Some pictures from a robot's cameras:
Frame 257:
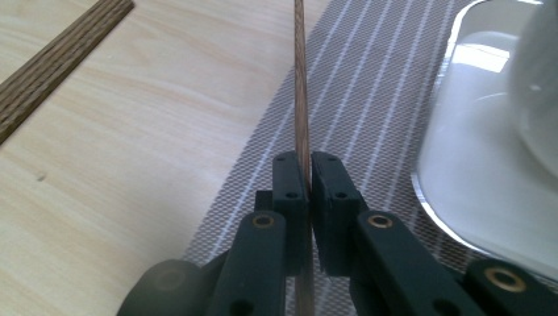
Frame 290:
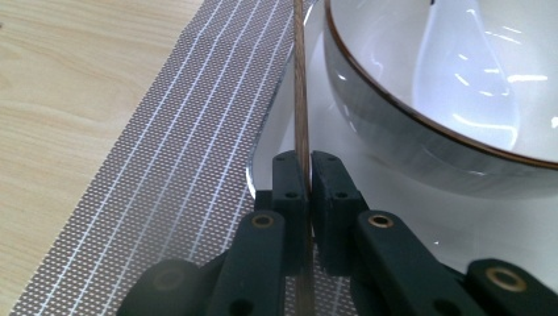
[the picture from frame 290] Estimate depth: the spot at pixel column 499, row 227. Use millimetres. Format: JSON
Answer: {"estimate_mm": 121}
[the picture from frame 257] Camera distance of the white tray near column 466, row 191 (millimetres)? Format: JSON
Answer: {"estimate_mm": 133}
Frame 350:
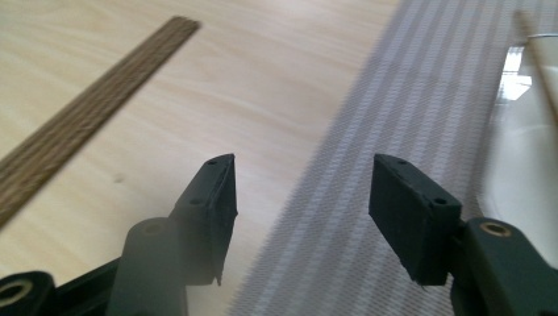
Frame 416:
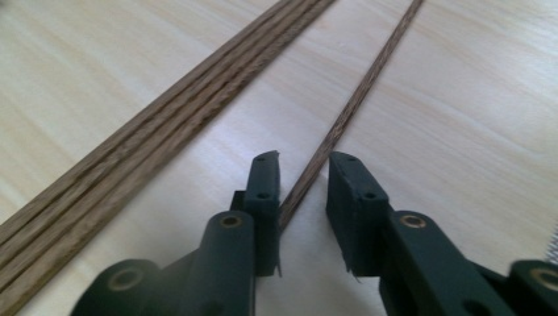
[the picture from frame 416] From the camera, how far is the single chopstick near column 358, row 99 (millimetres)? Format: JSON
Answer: {"estimate_mm": 133}
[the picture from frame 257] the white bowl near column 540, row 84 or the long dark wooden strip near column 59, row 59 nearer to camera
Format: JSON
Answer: {"estimate": "white bowl"}
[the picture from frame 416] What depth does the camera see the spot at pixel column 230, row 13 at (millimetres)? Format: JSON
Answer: {"estimate_mm": 158}
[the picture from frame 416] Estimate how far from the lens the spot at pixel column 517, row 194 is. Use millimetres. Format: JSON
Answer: {"estimate_mm": 113}
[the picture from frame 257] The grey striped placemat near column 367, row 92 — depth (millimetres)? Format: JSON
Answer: {"estimate_mm": 162}
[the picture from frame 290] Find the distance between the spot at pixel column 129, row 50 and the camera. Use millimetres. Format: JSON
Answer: {"estimate_mm": 181}
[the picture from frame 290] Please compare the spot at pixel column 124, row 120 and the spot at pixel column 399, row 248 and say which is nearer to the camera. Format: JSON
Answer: {"estimate": "spot at pixel column 399, row 248"}
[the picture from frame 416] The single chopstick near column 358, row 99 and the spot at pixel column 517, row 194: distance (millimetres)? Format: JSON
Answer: {"estimate_mm": 74}
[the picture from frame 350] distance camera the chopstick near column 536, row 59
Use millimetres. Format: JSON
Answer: {"estimate_mm": 188}
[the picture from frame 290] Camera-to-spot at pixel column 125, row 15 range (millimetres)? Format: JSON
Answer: {"estimate_mm": 196}
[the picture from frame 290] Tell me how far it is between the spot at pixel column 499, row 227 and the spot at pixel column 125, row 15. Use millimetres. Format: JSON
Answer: {"estimate_mm": 249}
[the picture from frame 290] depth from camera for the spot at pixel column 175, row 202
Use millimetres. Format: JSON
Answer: {"estimate_mm": 134}
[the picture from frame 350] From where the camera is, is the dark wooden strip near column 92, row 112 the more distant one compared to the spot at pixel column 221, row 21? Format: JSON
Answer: {"estimate": false}
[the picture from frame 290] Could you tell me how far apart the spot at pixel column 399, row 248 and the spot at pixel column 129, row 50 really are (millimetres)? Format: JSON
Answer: {"estimate_mm": 191}
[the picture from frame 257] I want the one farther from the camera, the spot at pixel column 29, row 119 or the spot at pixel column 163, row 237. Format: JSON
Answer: {"estimate": "spot at pixel column 29, row 119"}
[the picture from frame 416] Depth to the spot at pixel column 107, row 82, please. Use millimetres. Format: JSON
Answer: {"estimate_mm": 140}
